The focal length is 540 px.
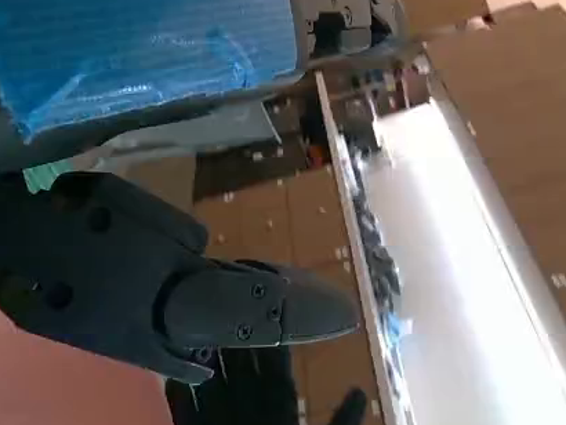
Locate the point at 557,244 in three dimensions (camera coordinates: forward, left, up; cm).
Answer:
(212.3, -110.9, -13.1)

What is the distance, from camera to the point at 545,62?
9.962 feet

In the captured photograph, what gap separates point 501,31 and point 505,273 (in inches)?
72.47

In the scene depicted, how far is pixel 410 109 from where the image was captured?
140.85 inches

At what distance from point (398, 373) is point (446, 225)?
0.910 metres

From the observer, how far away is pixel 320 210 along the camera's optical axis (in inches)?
106.94

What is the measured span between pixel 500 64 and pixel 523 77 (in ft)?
0.763

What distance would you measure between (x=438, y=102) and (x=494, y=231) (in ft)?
3.789

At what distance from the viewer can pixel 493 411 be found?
2.030 metres

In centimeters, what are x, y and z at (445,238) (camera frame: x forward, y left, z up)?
(273.6, -83.4, -13.1)

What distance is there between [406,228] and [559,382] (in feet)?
3.747

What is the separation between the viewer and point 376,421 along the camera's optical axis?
183.9 centimetres

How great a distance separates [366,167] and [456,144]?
56.0 cm

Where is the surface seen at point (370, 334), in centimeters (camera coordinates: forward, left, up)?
(210.3, -34.4, -47.6)

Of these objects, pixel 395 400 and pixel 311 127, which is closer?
pixel 395 400

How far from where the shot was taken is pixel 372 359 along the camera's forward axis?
202.1 cm

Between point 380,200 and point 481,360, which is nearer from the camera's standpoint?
point 481,360

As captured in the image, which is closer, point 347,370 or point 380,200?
point 347,370

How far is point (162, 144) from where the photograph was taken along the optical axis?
1108mm

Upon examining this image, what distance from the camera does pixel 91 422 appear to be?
0.336m

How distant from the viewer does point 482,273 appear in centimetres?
248.6
